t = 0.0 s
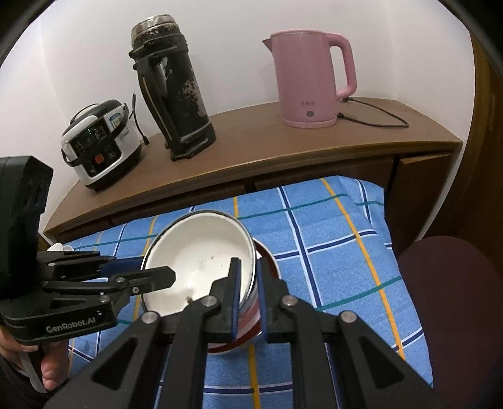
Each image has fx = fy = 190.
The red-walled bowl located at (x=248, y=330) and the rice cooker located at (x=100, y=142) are 0.475 metres apart.
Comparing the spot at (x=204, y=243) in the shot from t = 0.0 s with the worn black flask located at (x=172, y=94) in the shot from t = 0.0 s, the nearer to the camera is the spot at (x=204, y=243) in the shot from t = 0.0 s.
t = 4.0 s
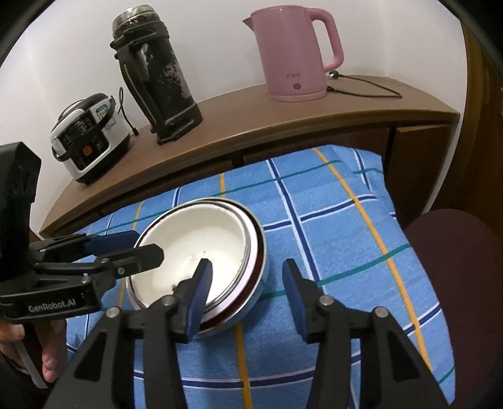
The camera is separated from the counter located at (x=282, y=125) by 0.291 metres.
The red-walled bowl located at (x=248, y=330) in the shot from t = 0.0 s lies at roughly 0.130 metres from the camera.
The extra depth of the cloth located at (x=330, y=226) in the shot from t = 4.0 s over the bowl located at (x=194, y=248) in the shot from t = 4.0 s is 0.027 metres.
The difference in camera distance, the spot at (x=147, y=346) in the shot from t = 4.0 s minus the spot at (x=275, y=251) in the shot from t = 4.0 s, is -0.151 metres.
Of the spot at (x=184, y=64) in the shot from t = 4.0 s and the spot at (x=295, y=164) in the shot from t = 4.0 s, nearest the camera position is the spot at (x=295, y=164) in the shot from t = 4.0 s.
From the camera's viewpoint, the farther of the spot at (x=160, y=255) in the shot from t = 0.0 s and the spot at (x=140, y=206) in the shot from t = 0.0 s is the spot at (x=140, y=206) in the shot from t = 0.0 s.
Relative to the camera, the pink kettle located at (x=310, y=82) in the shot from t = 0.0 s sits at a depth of 0.315 metres.
